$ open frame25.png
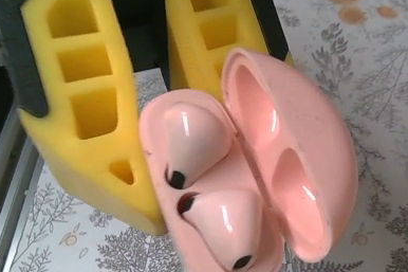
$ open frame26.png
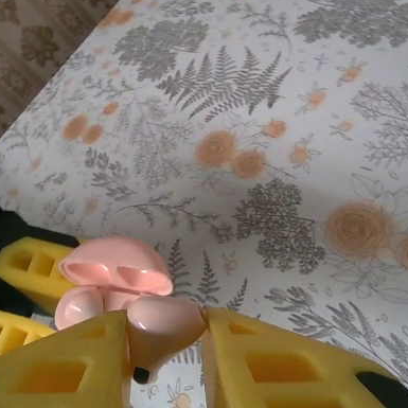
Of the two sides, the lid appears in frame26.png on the left.
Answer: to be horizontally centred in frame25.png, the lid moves left.
